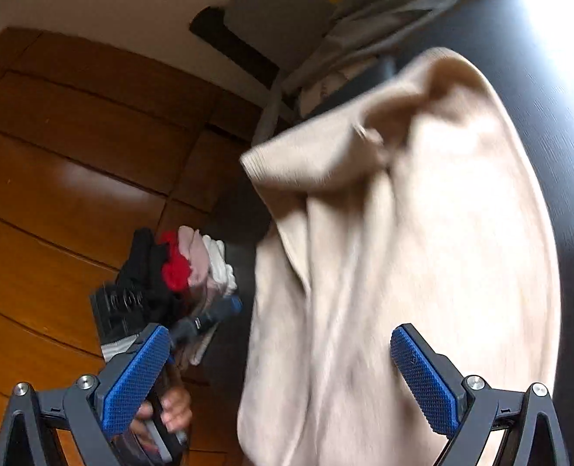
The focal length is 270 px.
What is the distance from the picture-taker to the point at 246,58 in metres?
0.923

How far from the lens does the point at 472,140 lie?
0.545 feet

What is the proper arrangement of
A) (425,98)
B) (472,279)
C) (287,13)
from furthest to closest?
(287,13)
(425,98)
(472,279)

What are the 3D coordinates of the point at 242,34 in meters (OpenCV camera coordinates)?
(-0.162, -0.750, 0.799)

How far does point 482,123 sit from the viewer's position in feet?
0.530

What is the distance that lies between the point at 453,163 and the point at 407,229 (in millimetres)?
66

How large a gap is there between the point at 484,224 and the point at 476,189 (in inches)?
1.07

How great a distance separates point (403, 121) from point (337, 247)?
131 millimetres

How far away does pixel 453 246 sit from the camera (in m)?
0.152

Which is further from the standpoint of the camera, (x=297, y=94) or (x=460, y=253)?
(x=297, y=94)

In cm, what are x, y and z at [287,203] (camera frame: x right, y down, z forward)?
(0.1, -3.2, 29.4)

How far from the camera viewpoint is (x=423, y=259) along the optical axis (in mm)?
159

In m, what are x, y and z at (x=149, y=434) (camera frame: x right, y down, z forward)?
(-0.151, 0.222, 0.205)

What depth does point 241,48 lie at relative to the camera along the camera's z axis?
34.68 inches

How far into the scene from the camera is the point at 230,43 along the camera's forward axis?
2.837 ft

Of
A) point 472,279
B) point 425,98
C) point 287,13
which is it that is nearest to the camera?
point 472,279

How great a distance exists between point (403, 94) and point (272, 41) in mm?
865

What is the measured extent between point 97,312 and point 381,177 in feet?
0.991

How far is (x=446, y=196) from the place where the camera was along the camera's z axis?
0.166m

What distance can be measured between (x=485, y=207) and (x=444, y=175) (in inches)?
1.57

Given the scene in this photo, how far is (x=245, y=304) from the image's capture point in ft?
1.431

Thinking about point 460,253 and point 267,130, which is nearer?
point 460,253
